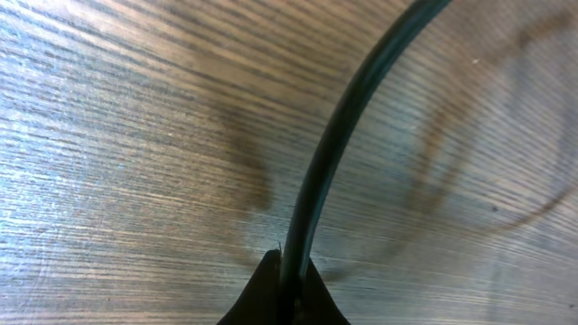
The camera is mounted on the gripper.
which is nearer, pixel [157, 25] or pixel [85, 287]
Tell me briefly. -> Going with pixel [157, 25].
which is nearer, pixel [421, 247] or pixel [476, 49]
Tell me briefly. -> Going with pixel [476, 49].
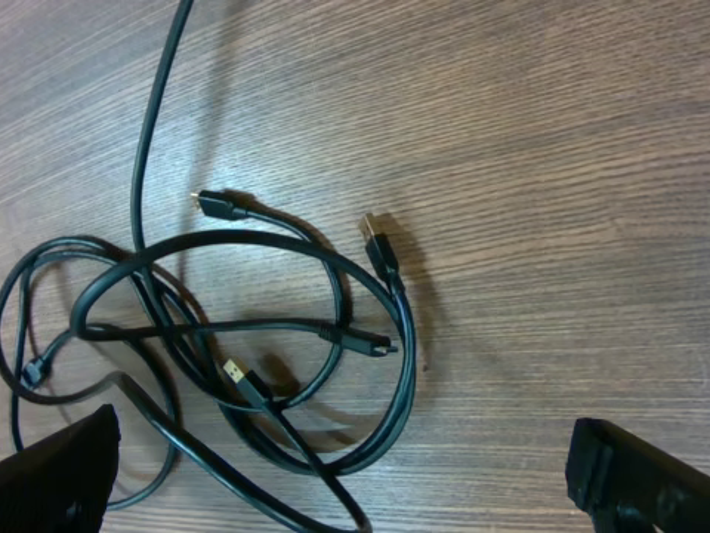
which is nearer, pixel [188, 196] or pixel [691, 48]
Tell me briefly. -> Going with pixel [691, 48].
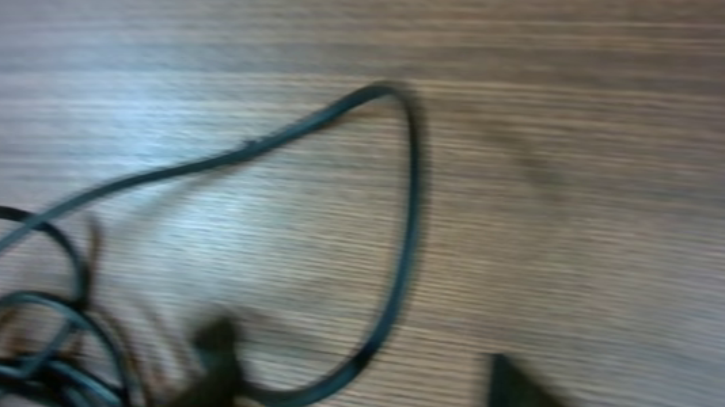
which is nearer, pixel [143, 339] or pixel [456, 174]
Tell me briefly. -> Going with pixel [456, 174].
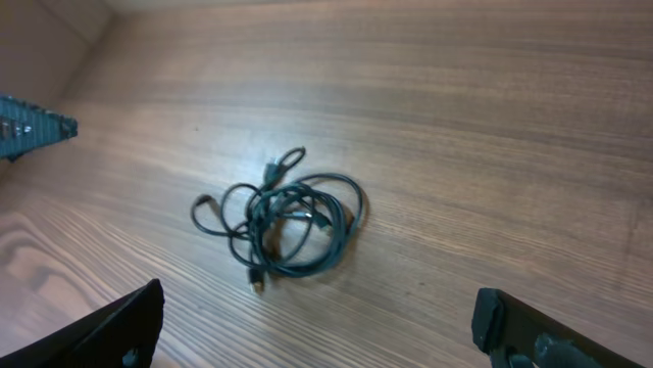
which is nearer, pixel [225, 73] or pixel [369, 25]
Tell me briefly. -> Going with pixel [369, 25].
